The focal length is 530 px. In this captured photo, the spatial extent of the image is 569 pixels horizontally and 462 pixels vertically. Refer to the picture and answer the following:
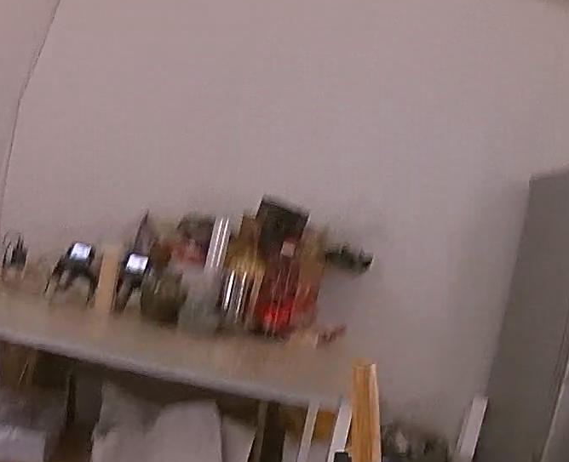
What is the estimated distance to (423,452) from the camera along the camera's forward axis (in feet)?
6.440

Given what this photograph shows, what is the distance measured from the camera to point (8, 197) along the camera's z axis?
230.3 centimetres

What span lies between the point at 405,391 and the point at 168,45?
1985mm

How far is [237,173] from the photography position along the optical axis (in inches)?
91.50

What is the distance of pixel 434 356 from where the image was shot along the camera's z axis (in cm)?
227.4

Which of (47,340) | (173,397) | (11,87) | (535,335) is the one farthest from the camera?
(11,87)

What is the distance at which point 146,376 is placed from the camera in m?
1.910

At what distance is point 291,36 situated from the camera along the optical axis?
2417 mm

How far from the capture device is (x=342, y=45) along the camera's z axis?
2424mm

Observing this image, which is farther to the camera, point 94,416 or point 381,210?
point 381,210

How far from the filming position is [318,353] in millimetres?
1384

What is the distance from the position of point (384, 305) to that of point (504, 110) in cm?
116.4

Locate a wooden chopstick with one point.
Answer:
[366,413]

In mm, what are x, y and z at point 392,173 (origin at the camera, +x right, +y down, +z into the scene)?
(482, -268, 2356)

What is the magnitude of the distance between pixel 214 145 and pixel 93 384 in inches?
44.92

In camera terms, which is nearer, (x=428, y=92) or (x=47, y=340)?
(x=47, y=340)

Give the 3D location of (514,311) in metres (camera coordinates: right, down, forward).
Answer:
(1.046, 0.346, 2.205)

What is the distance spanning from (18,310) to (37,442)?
34.3cm
